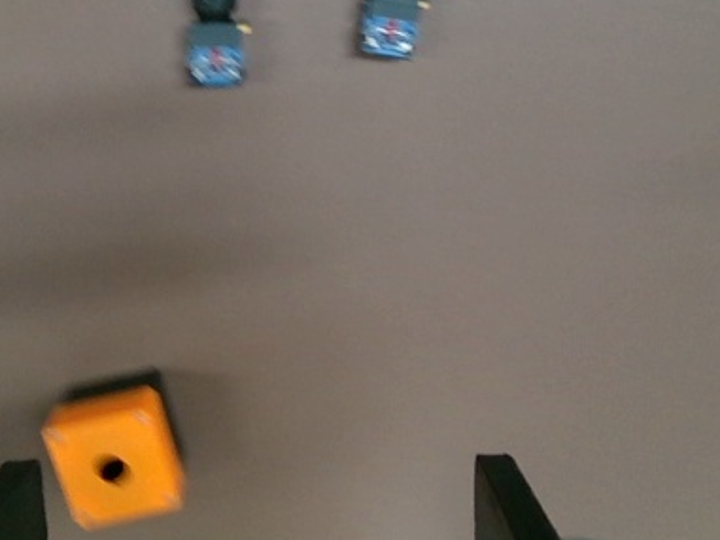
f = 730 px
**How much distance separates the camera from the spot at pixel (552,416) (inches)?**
It's about 24.1 inches away.

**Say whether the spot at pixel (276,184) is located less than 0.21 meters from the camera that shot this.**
No.

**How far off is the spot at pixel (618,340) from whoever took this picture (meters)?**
Around 0.596 meters.

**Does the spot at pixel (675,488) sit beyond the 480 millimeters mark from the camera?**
Yes.

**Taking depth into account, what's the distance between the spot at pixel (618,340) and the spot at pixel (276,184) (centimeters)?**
Approximately 29.7 centimeters.

